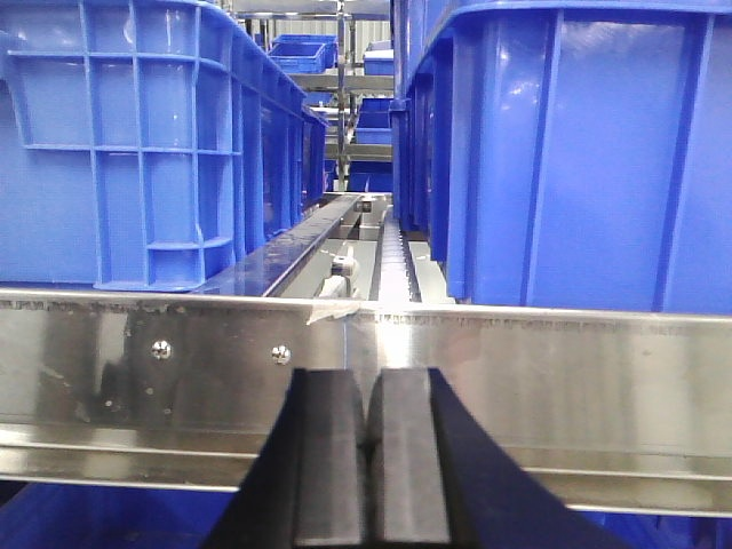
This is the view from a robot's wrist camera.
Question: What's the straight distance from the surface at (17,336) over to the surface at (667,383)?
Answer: approx 301 mm

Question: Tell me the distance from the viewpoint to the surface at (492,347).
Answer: About 261 mm from the camera.

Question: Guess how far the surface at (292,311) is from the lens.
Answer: About 259 mm from the camera.

